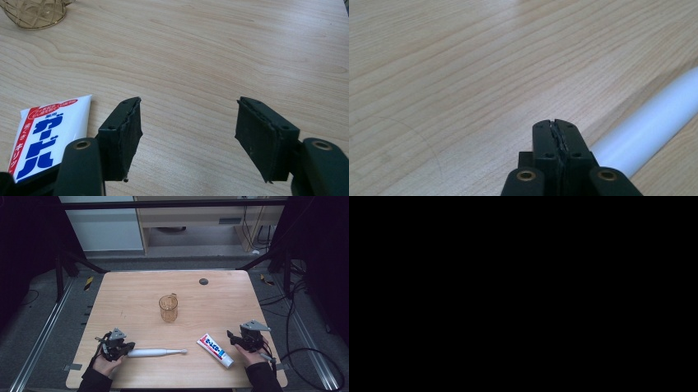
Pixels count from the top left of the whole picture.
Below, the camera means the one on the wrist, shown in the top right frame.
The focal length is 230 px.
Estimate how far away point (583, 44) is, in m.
0.173
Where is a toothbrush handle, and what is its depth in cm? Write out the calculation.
Pixel: (665, 118)
Edge pixels: (666, 87), (690, 118)
Apparent size = sqrt((690 - 666)^2 + (118 - 87)^2) = 39 px
Real size: about 2.5 cm
Distance = focal length * real size / apparent size = 230 * 2.5 / 39 = 14.7 cm
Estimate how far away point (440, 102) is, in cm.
14.4
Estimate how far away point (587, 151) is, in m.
0.081
